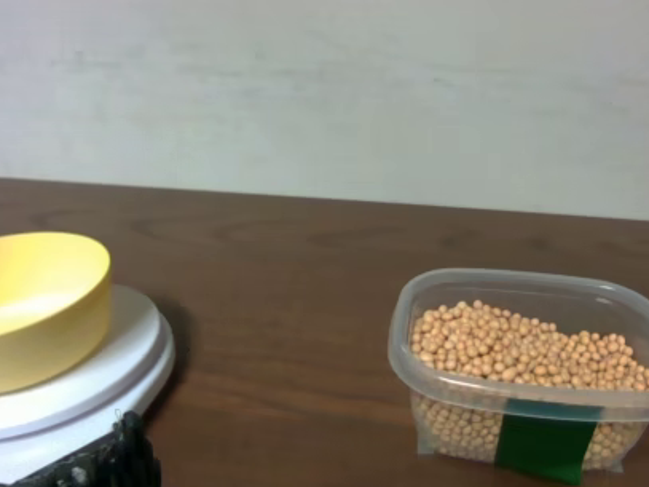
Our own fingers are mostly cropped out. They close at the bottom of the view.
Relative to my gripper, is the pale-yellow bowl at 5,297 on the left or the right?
left
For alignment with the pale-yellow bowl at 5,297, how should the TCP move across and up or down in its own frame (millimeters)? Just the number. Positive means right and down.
-257, 73
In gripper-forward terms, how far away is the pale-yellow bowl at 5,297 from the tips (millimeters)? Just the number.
223
